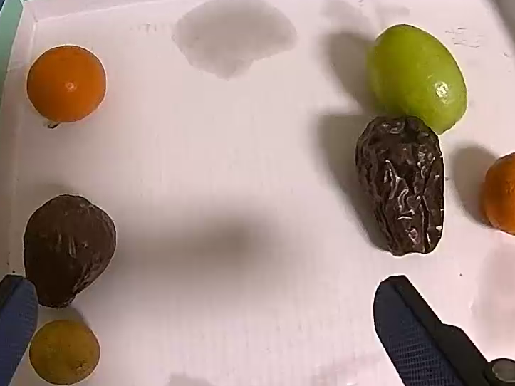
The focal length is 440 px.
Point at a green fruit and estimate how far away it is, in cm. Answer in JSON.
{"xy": [416, 76], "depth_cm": 15.5}
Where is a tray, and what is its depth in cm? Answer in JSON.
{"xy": [246, 372], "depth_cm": 15.0}
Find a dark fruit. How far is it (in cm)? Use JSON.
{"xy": [71, 236], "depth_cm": 14.4}
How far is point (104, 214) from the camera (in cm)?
15.4
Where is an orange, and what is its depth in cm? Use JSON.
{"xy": [68, 76], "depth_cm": 17.1}
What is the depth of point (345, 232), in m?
0.166
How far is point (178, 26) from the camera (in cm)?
20.9
